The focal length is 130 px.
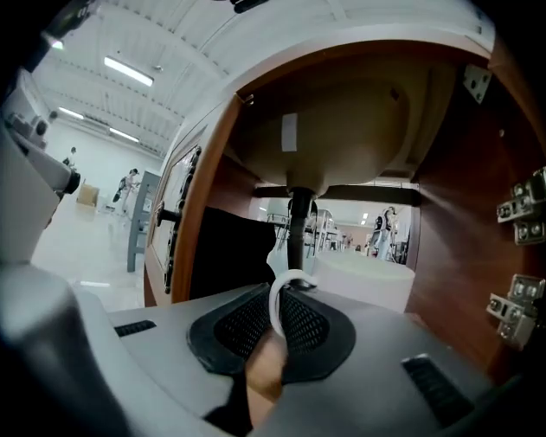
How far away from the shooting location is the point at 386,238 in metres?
2.535

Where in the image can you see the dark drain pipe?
(298,224)

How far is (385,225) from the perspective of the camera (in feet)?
8.436

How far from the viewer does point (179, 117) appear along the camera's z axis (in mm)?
2369

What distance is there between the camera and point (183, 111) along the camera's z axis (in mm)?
2220
